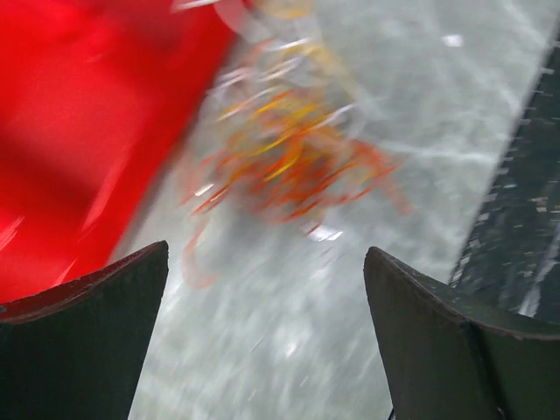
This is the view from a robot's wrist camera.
Right now, the red tray at <86, 91> is 20 centimeters from the gripper tips.
